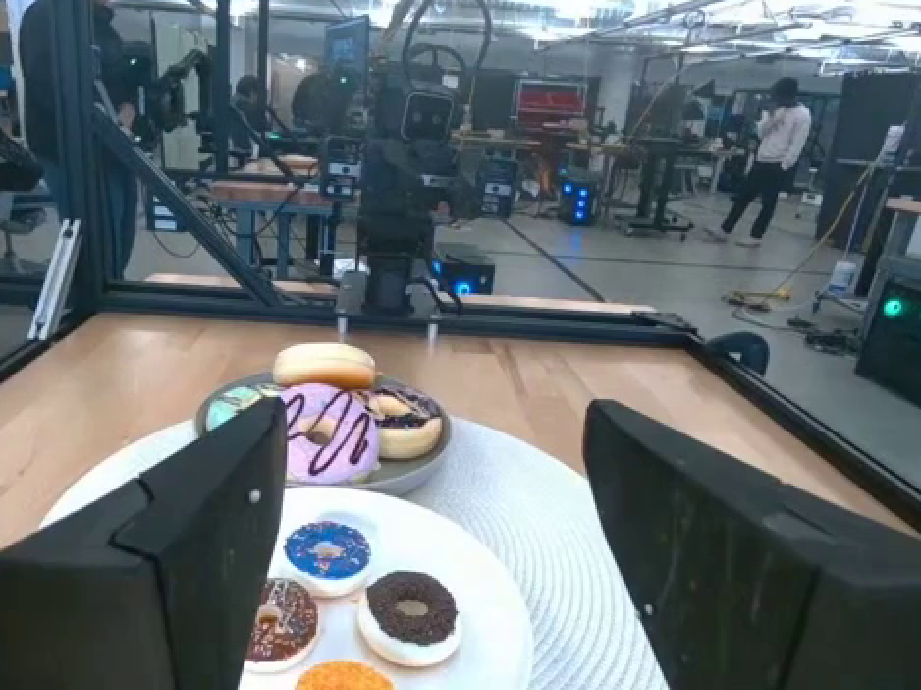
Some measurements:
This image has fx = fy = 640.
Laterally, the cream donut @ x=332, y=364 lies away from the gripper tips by 4 cm to the left.
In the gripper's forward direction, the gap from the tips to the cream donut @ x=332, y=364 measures 36 cm.
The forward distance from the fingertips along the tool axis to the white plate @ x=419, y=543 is 21 cm.
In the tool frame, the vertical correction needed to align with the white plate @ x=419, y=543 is 19 cm down.
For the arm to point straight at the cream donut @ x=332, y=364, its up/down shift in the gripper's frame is 14 cm down.
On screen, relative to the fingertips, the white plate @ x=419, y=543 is lower.
